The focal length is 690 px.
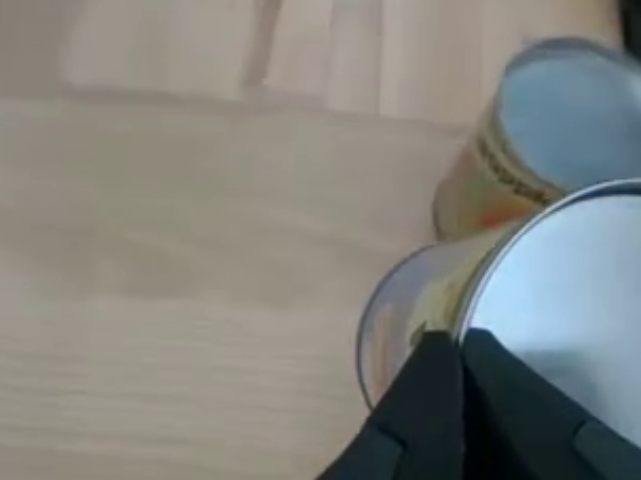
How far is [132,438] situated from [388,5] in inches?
11.72

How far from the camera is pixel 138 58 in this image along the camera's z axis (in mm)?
401

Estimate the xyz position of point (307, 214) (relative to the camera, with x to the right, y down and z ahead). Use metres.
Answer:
(-0.005, -0.012, 0.326)

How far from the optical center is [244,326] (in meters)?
0.304

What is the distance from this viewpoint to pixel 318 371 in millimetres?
299

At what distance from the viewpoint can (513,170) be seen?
9.60 inches

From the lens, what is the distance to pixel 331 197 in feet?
1.083

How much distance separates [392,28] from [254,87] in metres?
0.097

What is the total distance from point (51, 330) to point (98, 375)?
2.7 centimetres

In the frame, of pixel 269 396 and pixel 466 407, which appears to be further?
pixel 269 396

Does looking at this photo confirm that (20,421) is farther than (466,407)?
Yes

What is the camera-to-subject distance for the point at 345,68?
1.357ft

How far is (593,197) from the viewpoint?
123mm

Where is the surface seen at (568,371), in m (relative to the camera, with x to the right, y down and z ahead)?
(0.044, 0.023, 0.118)

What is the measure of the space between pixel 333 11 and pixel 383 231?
17.2 centimetres

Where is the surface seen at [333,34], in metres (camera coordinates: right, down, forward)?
(0.009, -0.124, 0.422)

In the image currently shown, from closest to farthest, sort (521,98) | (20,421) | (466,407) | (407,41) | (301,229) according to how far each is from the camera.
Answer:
(466,407) → (521,98) → (20,421) → (301,229) → (407,41)

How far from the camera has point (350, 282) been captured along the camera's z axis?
31.6 cm

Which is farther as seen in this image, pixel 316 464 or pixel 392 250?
pixel 392 250

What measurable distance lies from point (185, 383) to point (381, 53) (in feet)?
0.769

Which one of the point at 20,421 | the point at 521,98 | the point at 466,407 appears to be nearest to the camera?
the point at 466,407

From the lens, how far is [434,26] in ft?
1.418

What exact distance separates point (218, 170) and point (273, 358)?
0.093 m
